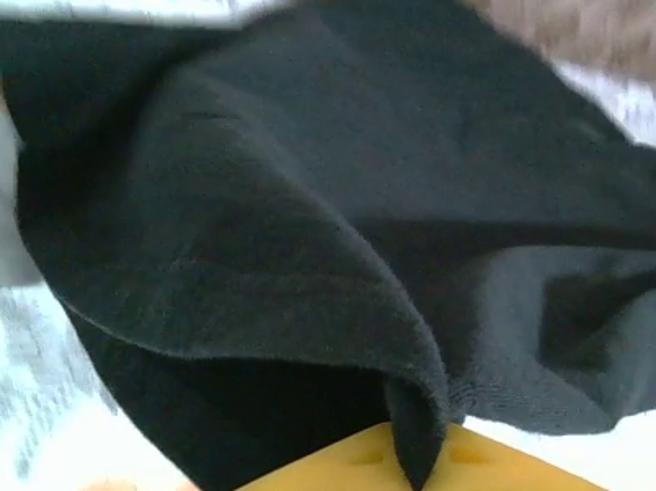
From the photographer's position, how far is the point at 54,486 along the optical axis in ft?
0.965

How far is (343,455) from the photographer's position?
0.081 meters

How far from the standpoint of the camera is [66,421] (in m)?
0.309

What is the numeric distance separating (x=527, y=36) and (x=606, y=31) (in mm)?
110

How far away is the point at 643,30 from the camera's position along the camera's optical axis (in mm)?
729

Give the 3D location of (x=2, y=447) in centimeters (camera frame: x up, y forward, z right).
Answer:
(-8.7, 29.3, -13.9)

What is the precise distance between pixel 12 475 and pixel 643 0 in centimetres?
73.3

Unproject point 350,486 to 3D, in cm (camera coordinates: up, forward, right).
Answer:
(-2.7, 7.3, 0.3)

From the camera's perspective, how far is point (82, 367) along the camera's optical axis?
323mm

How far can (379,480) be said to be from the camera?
0.074m

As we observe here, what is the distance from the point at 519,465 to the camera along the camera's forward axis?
0.075 metres

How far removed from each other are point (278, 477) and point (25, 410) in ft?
0.870

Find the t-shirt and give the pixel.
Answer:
[367, 190]

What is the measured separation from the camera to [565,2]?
654mm

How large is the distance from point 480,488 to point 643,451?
46.6 centimetres
